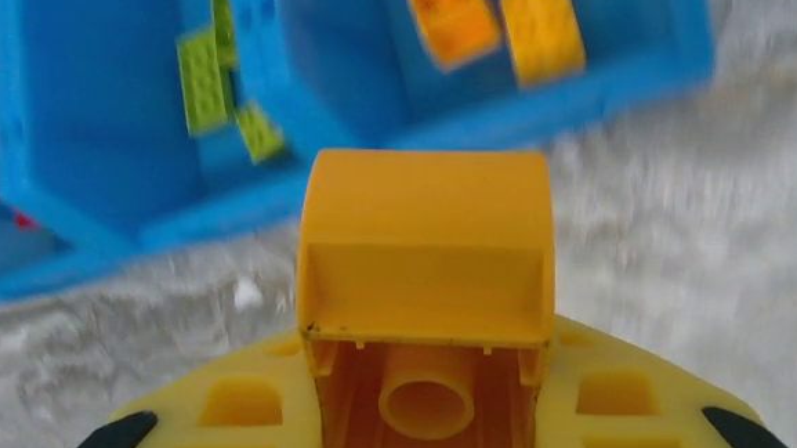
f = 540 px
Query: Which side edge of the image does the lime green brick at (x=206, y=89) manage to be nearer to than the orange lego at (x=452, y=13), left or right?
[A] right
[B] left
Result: [B] left
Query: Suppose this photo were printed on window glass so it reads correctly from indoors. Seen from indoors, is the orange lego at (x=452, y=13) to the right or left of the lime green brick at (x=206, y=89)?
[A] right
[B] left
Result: [A] right
